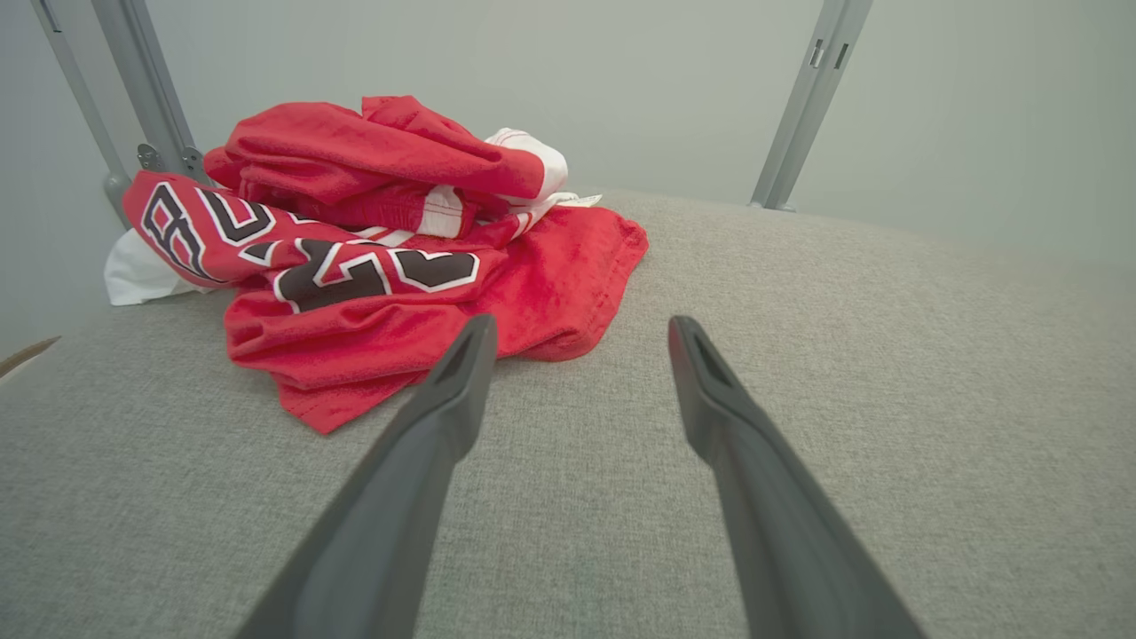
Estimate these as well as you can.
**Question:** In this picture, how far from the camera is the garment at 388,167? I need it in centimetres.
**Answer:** 20.8

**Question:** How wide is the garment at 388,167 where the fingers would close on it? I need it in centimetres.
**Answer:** 6.6

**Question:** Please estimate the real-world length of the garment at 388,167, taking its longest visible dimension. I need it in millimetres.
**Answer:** 176

